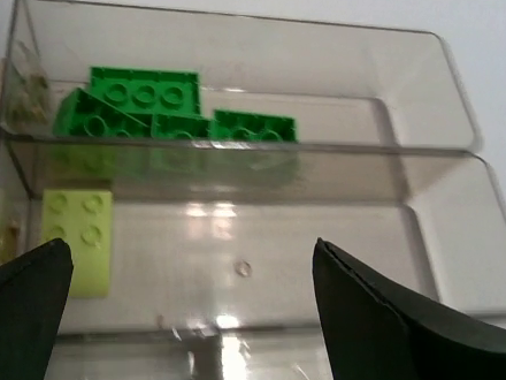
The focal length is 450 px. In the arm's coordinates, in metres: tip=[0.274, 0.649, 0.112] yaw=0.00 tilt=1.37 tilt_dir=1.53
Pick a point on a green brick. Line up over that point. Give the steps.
Green brick: at (75, 217)
Spot straight below the gripper: (162, 312)
Offset right in the picture ≈ -0.046 m
Offset up in the picture ≈ 0.036 m
Picture right, in the arm's axes = (cos(yaw), sin(yaw)) = (cos(0.00), sin(0.00)) = (1.000, 0.000)
Picture up, in the arm's axes = (-sin(yaw), cos(yaw)) = (0.000, 1.000)
Move = offset right * picture right + offset up * picture up = -0.046 * (1.000, 0.000) + 0.036 * (0.000, 1.000) = (-0.046, 0.036) m
Target = tip + move = (0.274, 0.649) + (-0.046, 0.036) = (0.228, 0.685) m
Distance to move = sqrt((-0.046)^2 + 0.036^2) = 0.058 m
Already lined up (within 0.02 m)? 0.058 >= 0.02, so no
